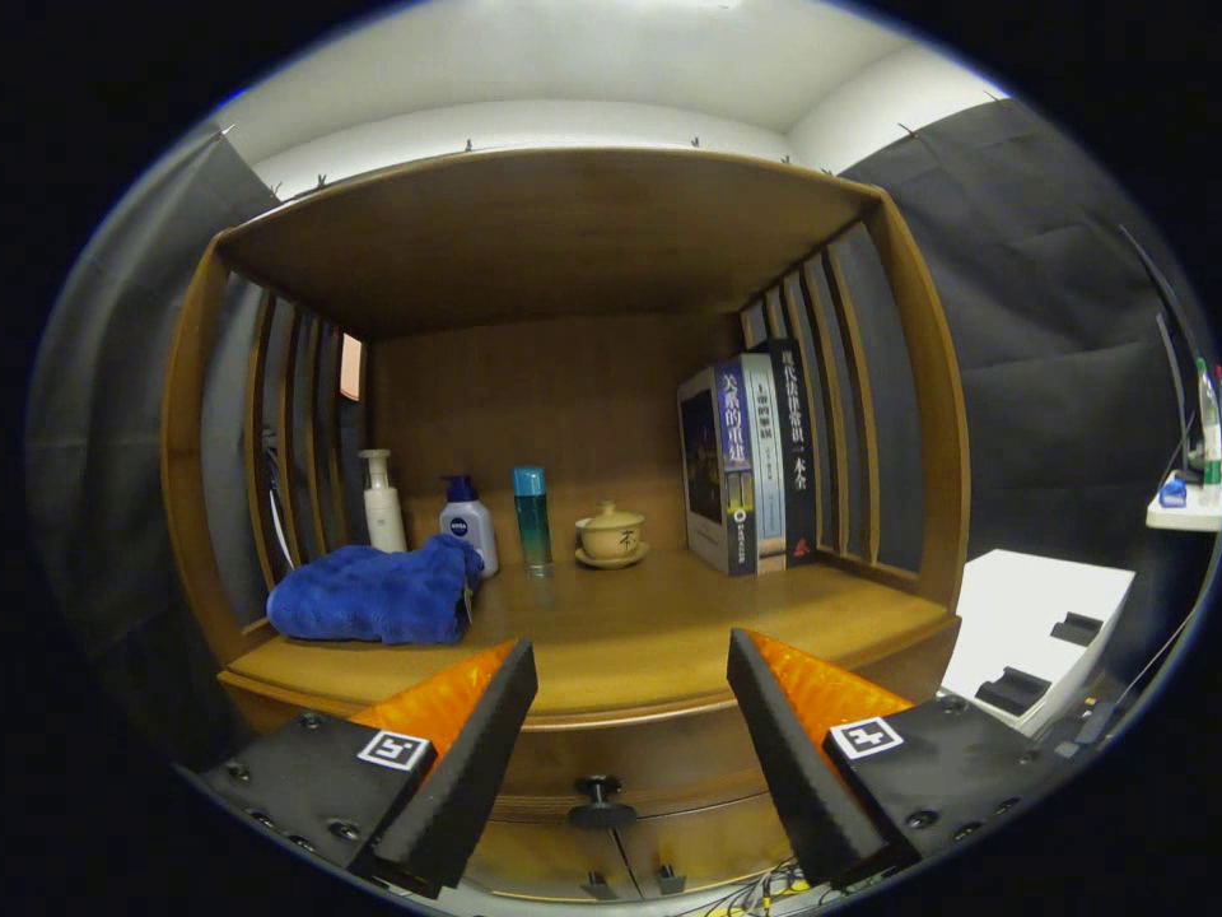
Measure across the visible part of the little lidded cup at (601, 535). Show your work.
True size ≈ 7.9 cm
Edges: (575, 535), (642, 535)
Size in the image = 642 − 575 = 67 px
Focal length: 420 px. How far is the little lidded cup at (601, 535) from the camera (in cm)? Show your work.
Distance = focal length × true size ÷ size in the image = 420 × 7.9 ÷ 67 = 49.5 cm
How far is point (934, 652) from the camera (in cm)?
21.8
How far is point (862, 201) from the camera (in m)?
0.23
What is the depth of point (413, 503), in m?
0.53
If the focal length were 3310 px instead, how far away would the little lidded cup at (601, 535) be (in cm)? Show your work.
Distance = focal length × true size ÷ size in the image = 3310 × 7.9 ÷ 67 = 390.3 cm
